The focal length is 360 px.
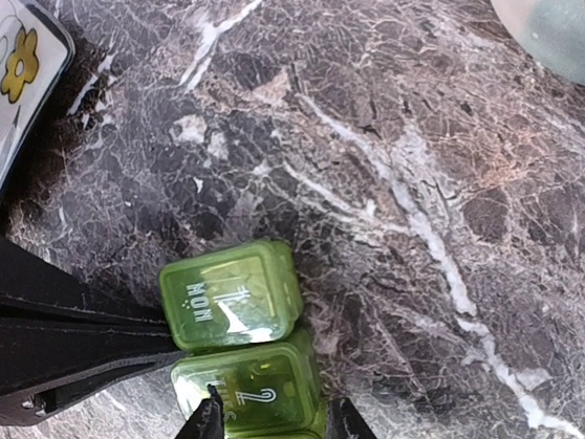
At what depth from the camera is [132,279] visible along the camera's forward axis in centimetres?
13.8

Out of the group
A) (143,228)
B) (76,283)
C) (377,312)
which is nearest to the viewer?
(76,283)

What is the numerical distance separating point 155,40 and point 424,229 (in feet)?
0.45

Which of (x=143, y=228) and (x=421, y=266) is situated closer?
(x=421, y=266)

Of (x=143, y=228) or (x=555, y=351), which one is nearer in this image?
(x=555, y=351)

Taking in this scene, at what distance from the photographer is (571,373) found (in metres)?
0.09

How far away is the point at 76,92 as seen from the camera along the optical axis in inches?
6.01

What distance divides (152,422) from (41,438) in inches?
4.37

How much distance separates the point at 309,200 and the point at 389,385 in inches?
2.70

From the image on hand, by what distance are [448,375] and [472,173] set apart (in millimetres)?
67

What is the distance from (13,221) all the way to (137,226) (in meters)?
0.10

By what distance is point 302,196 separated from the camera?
0.12 meters

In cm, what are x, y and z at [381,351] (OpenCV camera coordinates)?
(3.0, 4.4, 11.2)

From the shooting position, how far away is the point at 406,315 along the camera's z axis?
110 millimetres

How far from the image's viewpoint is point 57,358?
0.246ft

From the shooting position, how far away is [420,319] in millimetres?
109

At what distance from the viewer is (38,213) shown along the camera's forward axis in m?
0.16

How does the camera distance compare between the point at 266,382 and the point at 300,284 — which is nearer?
the point at 266,382

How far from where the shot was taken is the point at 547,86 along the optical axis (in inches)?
3.87

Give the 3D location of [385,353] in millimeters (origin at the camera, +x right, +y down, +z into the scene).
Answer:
(31, 44, 111)

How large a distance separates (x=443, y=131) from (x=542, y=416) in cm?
10.7

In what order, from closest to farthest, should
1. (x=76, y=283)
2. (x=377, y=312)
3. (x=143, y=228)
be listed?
(x=76, y=283), (x=377, y=312), (x=143, y=228)

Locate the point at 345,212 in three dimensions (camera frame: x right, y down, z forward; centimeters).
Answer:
(1.7, -0.2, 11.7)
